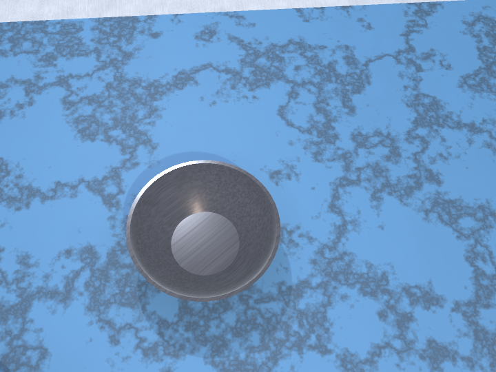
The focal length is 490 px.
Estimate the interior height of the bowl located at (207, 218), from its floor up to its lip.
about 2.7 centimeters
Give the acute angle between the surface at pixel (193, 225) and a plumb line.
about 90 deg
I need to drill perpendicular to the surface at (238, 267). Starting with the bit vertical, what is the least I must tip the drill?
about 41 deg
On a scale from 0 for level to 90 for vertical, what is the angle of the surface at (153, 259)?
about 47 deg
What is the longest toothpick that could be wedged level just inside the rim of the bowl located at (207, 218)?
about 8.7 centimeters
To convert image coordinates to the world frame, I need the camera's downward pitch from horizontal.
about 61 deg
